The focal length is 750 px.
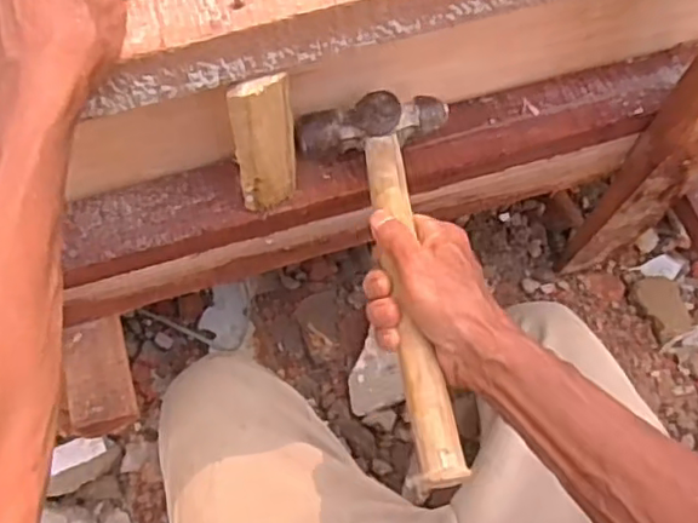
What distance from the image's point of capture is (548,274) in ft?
2.92

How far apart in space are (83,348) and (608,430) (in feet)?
1.43

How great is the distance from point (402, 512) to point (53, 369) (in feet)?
1.17

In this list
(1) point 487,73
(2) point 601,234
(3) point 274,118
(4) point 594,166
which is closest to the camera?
(3) point 274,118

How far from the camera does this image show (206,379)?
69.1cm

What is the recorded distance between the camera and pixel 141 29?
44.1 centimetres

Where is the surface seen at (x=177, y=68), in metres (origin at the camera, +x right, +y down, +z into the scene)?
(-0.102, -0.115, 0.444)

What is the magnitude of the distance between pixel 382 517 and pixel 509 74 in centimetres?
37.0

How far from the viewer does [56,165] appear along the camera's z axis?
14.16 inches

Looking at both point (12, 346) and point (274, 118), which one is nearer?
point (12, 346)

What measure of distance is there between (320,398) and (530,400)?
0.42 meters

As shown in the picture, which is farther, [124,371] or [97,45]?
[124,371]

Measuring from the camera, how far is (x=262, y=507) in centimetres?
58.3

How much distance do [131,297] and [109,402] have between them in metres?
0.09

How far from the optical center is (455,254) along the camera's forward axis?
1.547ft

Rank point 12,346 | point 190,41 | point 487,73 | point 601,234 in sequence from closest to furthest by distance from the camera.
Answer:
point 12,346 < point 190,41 < point 487,73 < point 601,234

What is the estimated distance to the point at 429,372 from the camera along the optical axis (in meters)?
0.46

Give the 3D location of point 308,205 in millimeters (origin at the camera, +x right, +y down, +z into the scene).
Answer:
(-33, -45, 597)

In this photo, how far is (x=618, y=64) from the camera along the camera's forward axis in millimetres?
659

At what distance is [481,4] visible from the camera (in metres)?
0.48

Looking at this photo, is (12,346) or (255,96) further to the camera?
(255,96)

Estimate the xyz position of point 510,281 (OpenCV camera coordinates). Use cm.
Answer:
(18.8, 2.3, 87.4)

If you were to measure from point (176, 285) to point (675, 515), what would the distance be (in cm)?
43.0
